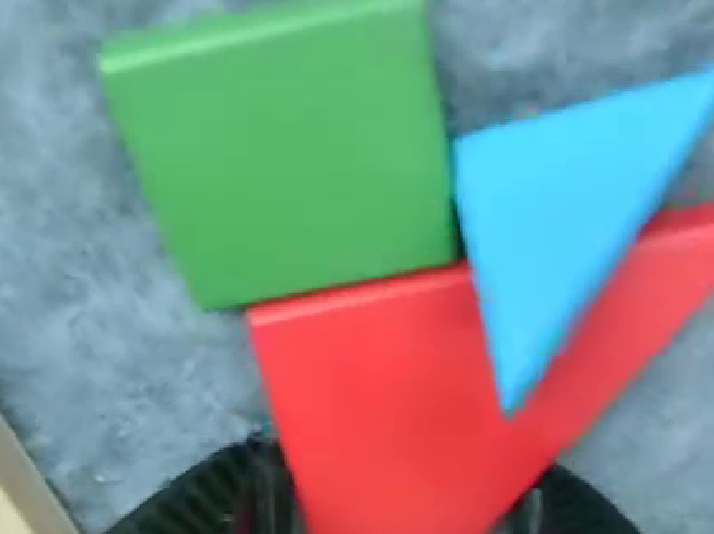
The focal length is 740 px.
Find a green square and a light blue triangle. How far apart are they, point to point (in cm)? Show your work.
Green square: at (289, 137), depth ~ 8.8 cm
Light blue triangle: at (577, 223), depth ~ 8.6 cm
Gap in the image plane ~ 3.5 cm
Depth gap = 8.8 - 8.6 = 0.2 cm
Straight-line distance = sqrt(gap in the image plane**2 + depth gap**2) = sqrt(3.5**2 + 0.2**2) = 3.5 cm
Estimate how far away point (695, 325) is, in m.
0.108
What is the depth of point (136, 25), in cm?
9.2
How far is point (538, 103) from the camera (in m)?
0.095
